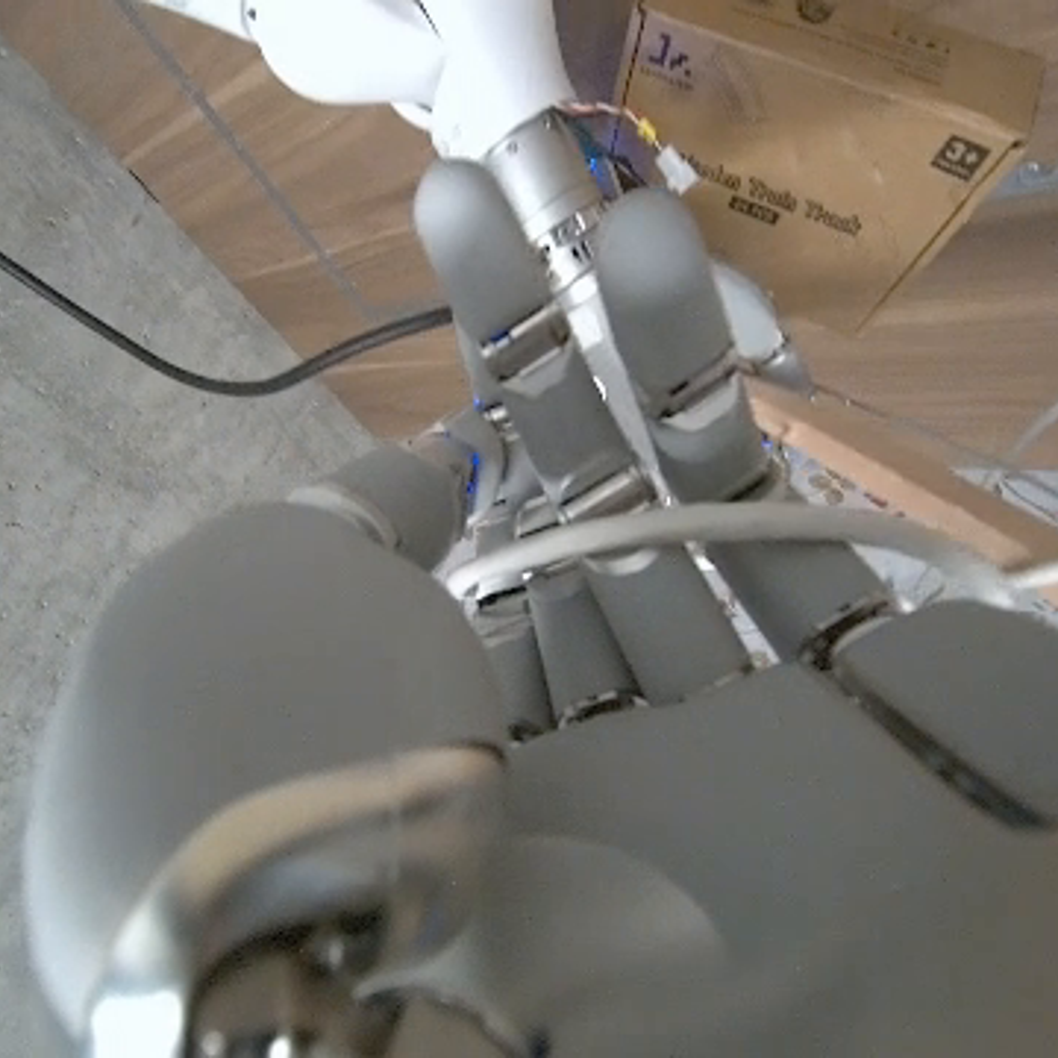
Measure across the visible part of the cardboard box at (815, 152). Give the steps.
Real span ≈ 20.3 cm
Edges: (621, 88), (975, 206)
Span in the image = √((975 - 621)² + (206 - 88)²) = 373 px
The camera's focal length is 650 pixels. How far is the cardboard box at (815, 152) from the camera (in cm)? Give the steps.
Depth = focal length × real span / span in the image = 650 × 20.3 / 373 = 35.4 cm
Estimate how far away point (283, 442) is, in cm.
102.5
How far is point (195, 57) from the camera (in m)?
0.592
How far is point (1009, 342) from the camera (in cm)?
48.0
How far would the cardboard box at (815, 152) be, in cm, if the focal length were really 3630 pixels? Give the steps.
Depth = focal length × real span / span in the image = 3630 × 20.3 / 373 = 197.6 cm
